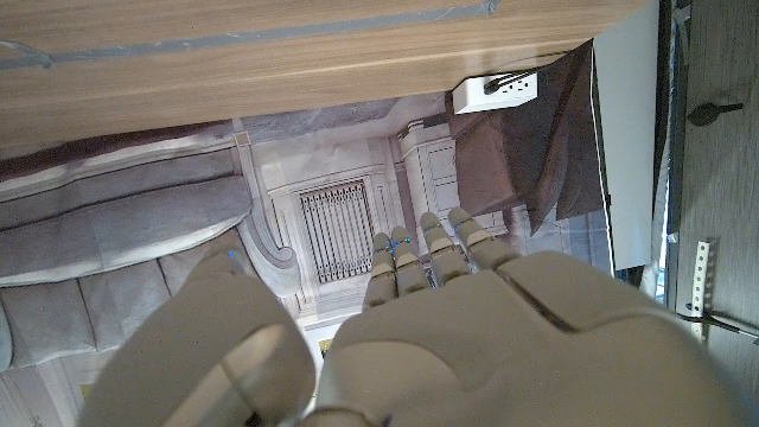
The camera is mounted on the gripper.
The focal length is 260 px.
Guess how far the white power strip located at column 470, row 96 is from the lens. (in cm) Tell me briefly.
Its depth is about 51.1 cm.

